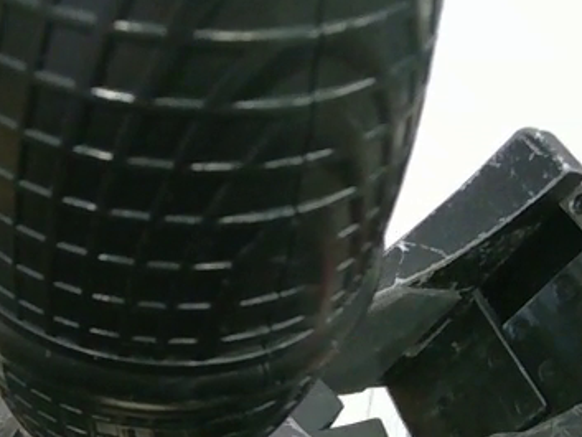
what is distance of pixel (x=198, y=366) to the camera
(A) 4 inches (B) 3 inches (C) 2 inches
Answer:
(B) 3 inches
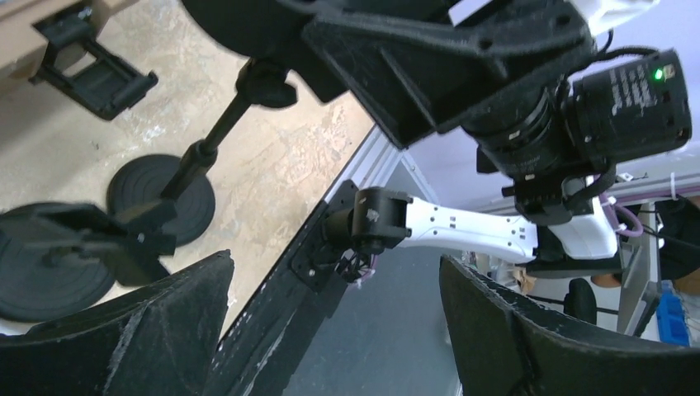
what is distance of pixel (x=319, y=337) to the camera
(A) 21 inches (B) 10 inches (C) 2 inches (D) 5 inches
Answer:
(A) 21 inches
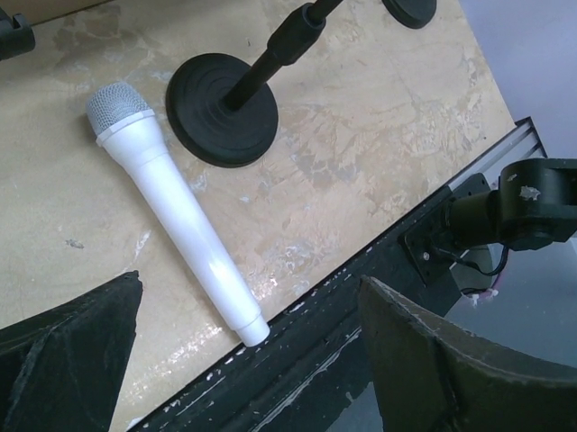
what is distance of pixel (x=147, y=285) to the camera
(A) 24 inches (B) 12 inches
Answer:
(B) 12 inches
